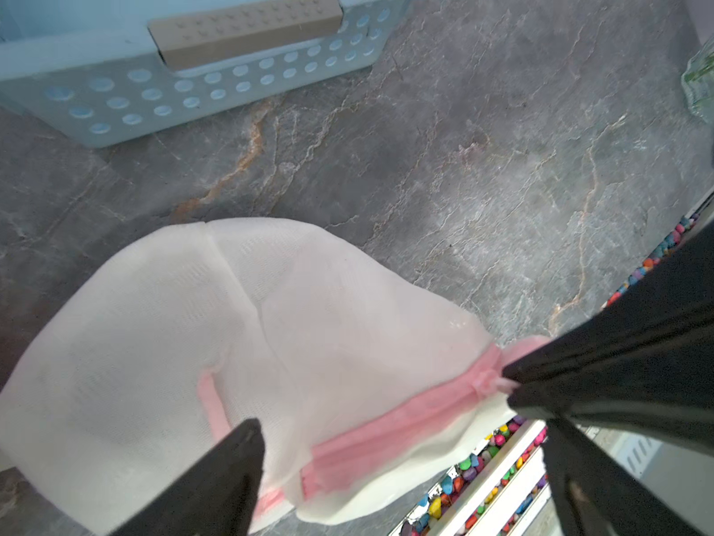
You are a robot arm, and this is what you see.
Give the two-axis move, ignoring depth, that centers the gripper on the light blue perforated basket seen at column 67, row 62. 114mm left, 99mm up
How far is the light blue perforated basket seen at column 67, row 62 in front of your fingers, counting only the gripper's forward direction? 59mm
